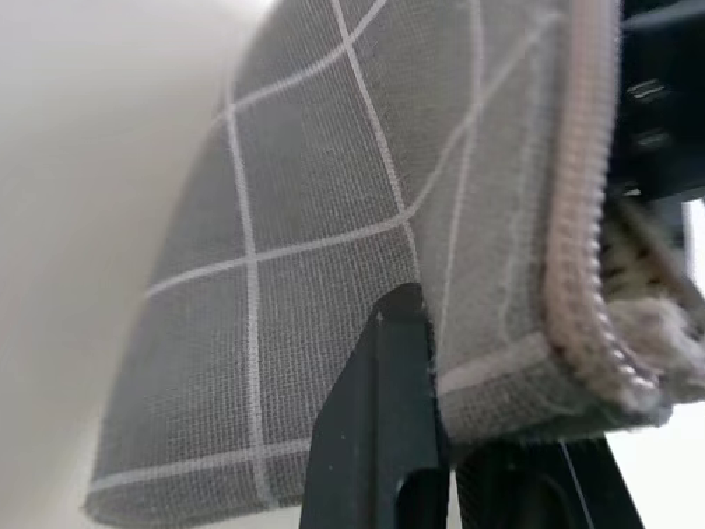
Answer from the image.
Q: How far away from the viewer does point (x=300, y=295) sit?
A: 110 mm, roughly.
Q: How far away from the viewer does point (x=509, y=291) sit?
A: 59 mm, roughly.
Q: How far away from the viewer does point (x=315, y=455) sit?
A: 63 mm, roughly.
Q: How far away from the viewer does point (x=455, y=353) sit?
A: 64 mm, roughly.
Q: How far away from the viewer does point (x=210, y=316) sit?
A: 119 mm, roughly.
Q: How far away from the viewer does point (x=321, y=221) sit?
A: 119 mm, roughly.
